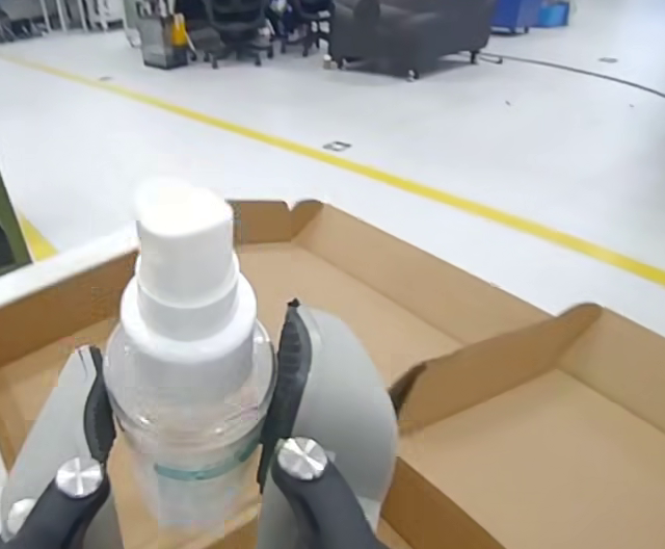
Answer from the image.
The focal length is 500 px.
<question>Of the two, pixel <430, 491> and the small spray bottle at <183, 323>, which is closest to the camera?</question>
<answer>The small spray bottle at <183, 323></answer>
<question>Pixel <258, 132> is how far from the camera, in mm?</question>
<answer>2819 mm</answer>
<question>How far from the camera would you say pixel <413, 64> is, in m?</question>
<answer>3.511 m</answer>
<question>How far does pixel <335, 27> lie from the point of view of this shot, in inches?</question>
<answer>150.1 in</answer>
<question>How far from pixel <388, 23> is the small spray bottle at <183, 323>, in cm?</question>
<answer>381.0 cm</answer>
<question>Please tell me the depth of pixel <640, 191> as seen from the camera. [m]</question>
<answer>2.214 m</answer>
